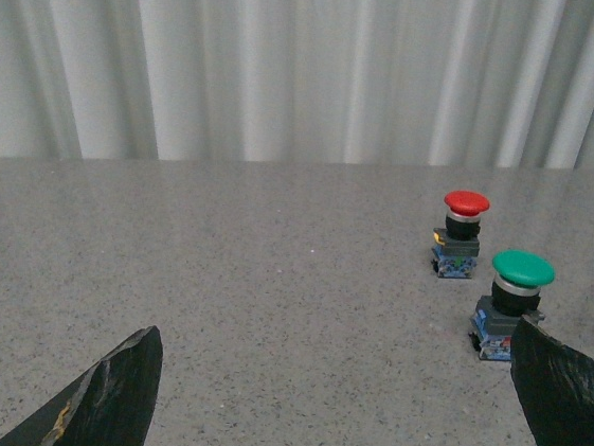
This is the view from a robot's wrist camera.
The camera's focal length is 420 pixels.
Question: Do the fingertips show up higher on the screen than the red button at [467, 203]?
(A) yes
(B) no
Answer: (B) no

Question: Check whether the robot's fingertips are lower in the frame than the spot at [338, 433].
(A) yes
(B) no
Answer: (B) no

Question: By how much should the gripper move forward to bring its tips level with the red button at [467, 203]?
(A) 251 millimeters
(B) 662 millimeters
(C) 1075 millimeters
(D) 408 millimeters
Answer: (A) 251 millimeters

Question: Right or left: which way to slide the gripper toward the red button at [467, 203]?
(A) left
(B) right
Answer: (B) right

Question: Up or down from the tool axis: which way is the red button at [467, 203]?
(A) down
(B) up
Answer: (A) down

